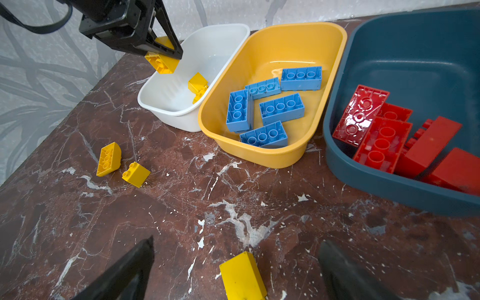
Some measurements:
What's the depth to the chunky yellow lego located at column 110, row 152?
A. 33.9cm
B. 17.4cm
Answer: A
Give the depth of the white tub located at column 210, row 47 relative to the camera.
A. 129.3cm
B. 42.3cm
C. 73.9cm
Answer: B
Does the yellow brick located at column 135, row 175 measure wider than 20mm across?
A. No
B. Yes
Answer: B
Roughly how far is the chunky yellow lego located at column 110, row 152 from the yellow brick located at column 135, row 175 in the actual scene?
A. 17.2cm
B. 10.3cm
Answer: B
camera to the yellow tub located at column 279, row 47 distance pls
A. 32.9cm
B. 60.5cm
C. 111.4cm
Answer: A
